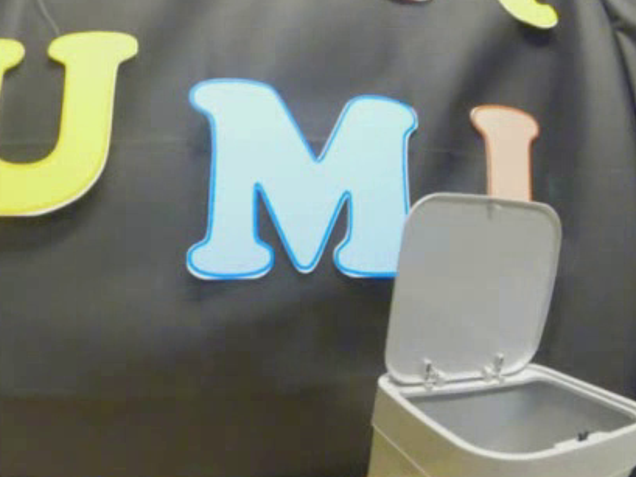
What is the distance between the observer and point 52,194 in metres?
0.658

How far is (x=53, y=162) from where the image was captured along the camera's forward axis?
657 millimetres

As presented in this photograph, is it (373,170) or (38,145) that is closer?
(38,145)

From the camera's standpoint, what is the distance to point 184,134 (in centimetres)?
73.0

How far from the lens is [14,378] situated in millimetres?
626

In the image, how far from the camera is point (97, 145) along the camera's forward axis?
682 millimetres

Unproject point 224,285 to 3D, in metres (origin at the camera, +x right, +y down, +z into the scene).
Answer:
(-0.141, 0.081, 0.745)

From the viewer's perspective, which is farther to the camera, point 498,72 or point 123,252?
point 498,72

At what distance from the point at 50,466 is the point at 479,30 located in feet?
4.232

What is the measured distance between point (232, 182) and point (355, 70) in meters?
0.338

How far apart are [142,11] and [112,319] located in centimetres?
57.5

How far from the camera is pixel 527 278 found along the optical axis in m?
0.565

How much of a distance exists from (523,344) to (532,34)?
921 millimetres

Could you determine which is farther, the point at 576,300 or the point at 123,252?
the point at 576,300

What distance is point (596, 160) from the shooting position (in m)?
1.082

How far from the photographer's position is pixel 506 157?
98.0cm

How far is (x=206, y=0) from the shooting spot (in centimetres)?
75.4

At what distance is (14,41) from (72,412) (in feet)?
2.261

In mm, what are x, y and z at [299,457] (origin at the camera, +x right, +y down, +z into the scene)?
(-19, 428, 787)

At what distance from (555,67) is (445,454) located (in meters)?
1.136

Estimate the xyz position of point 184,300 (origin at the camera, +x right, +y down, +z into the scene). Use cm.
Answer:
(-20.0, 10.6, 72.2)
